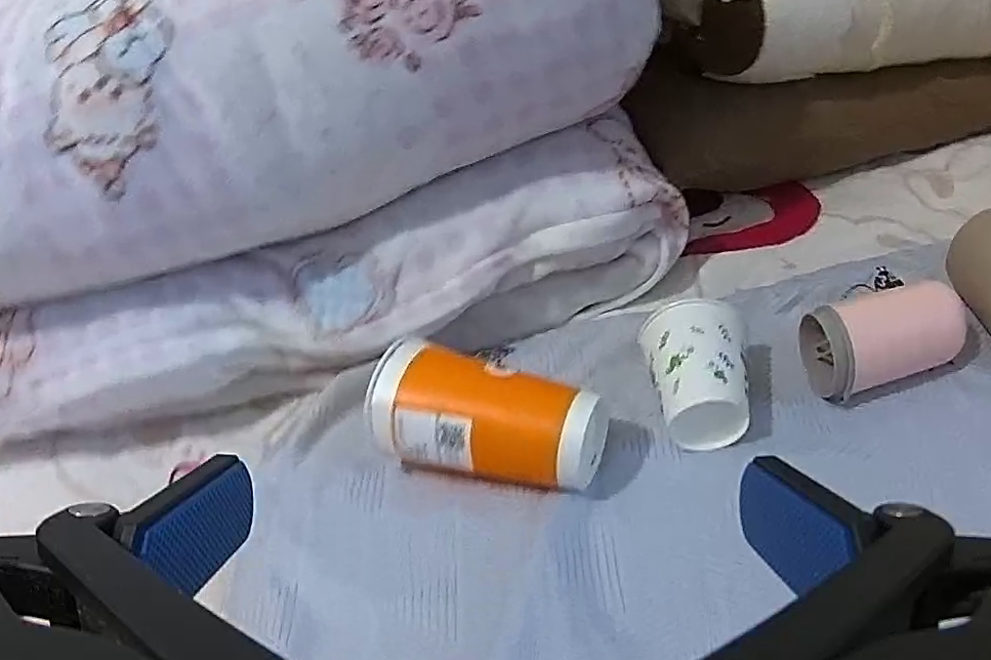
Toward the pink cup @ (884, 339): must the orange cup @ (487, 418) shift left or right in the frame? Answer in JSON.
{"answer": "right"}
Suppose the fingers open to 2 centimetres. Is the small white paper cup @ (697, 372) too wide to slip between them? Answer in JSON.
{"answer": true}
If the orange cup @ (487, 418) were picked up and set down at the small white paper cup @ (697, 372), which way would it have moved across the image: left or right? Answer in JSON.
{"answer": "right"}
